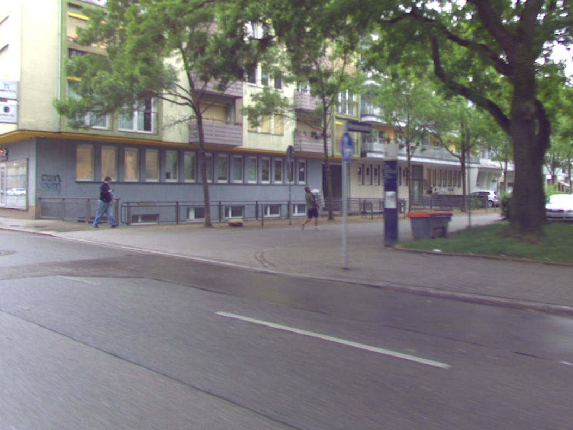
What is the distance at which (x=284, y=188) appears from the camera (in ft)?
123

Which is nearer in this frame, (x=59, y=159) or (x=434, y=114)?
(x=59, y=159)

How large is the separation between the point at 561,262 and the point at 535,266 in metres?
0.57

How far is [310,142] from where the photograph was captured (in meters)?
37.0

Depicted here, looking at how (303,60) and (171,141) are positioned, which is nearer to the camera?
(303,60)

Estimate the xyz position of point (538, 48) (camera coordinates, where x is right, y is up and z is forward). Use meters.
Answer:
(6.79, 4.37, 14.23)

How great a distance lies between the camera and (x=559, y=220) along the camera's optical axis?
1750 cm

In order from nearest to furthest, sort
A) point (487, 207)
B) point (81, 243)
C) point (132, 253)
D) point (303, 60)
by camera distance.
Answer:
point (132, 253), point (81, 243), point (303, 60), point (487, 207)

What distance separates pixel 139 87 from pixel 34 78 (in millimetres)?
9005

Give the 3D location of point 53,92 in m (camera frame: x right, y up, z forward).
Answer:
(-10.30, 5.28, 23.85)

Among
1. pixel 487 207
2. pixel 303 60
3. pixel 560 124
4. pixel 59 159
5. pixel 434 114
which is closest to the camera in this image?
pixel 560 124

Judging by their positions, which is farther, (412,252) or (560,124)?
(560,124)

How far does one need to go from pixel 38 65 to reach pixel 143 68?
10342 mm

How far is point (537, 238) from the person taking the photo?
471 inches

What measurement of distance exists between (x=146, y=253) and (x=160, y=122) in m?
15.8

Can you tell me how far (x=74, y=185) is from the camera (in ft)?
84.7

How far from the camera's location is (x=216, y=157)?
3265 centimetres

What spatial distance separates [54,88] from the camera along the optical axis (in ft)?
78.4

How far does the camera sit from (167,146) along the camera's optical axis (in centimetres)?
2883

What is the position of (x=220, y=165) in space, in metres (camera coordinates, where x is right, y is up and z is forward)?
(-4.04, 2.97, 33.25)

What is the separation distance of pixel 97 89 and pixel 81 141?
31.8 ft

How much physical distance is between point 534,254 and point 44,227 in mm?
17546

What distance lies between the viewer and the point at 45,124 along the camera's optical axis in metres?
23.6
